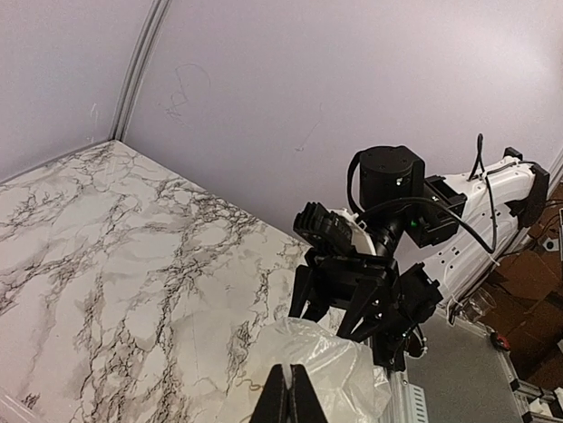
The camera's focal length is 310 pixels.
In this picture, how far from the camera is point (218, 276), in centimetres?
Roughly 48.7 cm from the viewpoint.
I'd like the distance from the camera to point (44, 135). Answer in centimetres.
47.2 cm, roughly.
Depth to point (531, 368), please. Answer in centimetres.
Depth: 190.5 cm.
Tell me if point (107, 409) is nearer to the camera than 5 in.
no
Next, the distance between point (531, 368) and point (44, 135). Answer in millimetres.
Somewhere around 3508 mm.
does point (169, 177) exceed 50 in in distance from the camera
no
